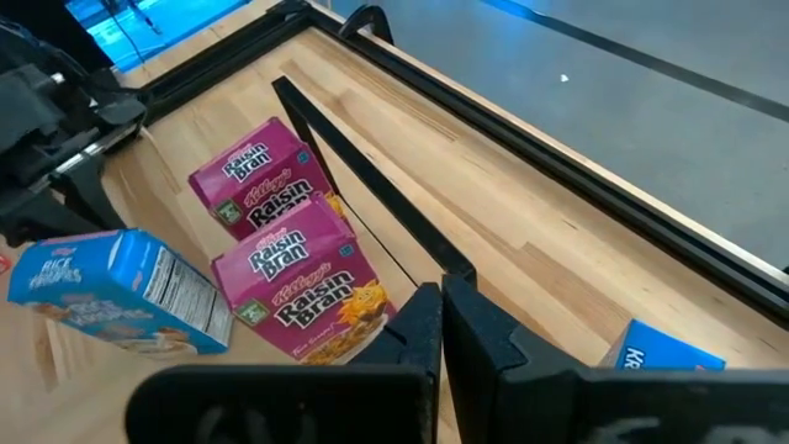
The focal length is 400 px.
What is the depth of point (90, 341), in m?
0.406
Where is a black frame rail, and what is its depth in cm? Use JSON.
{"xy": [217, 63], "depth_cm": 64.0}
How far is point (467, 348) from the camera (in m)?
0.076
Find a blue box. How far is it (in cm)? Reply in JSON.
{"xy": [107, 283], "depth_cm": 21.4}
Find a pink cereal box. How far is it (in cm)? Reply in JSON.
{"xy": [297, 279], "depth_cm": 20.9}
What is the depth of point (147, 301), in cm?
23.6
